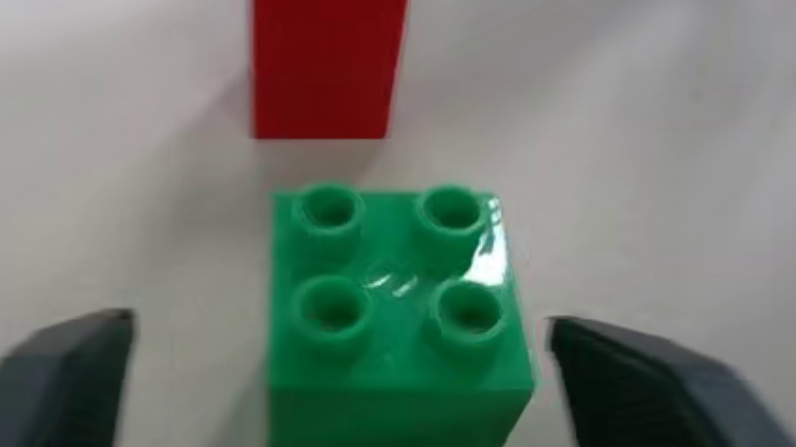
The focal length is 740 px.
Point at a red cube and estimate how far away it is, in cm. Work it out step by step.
Pixel: (329, 21)
Edge pixels: (248, 18), (404, 18)
Apparent size = 404 - 248 = 156 px
Real size: about 3.1 cm
Distance = focal length * real size / apparent size = 740 * 3.1 / 156 = 14.7 cm
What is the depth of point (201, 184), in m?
0.16
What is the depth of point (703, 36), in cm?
18.8
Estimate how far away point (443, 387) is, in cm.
8.5
